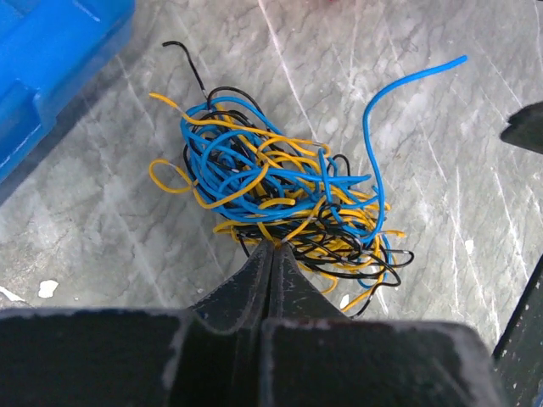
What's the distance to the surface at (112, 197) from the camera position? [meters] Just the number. 0.157
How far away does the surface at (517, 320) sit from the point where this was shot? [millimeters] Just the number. 267
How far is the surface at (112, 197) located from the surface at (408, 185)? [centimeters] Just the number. 16.5
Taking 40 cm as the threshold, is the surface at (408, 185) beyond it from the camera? no
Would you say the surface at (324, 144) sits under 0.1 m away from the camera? no
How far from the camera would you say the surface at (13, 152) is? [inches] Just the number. 4.8
